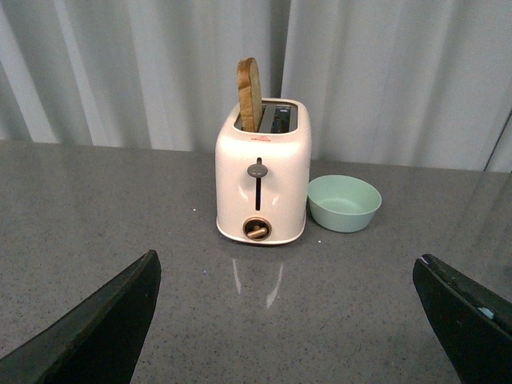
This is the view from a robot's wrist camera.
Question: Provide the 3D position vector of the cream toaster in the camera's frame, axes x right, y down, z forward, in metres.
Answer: [0.007, -0.036, 0.377]

